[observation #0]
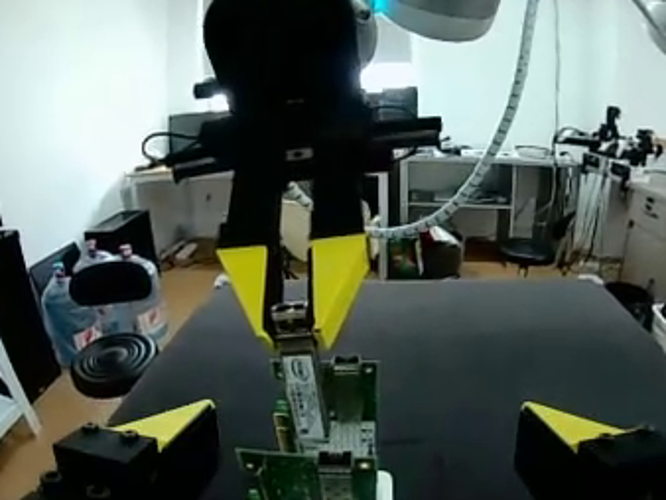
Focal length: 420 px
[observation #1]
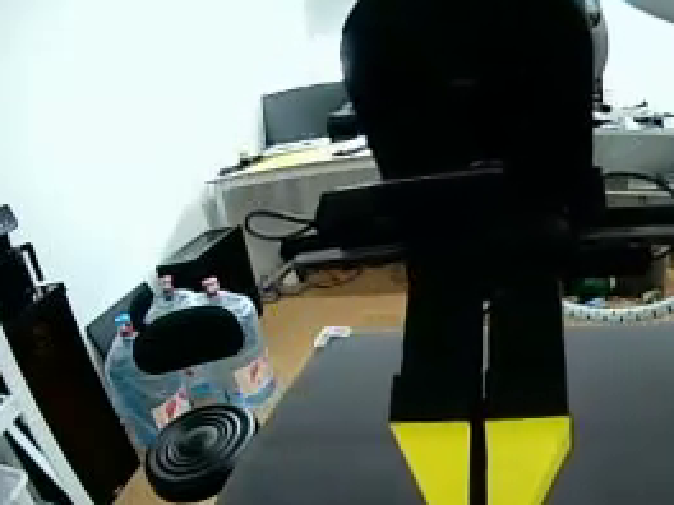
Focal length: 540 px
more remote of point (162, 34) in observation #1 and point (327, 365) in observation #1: Point (162, 34) in observation #1.
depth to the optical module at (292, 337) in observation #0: 16 cm.
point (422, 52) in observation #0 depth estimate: 265 cm.
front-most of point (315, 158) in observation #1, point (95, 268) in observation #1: Point (95, 268) in observation #1.
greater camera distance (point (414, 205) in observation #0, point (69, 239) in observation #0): Point (414, 205) in observation #0.
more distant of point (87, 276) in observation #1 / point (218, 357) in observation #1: Point (87, 276) in observation #1.
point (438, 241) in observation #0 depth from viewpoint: 233 cm.
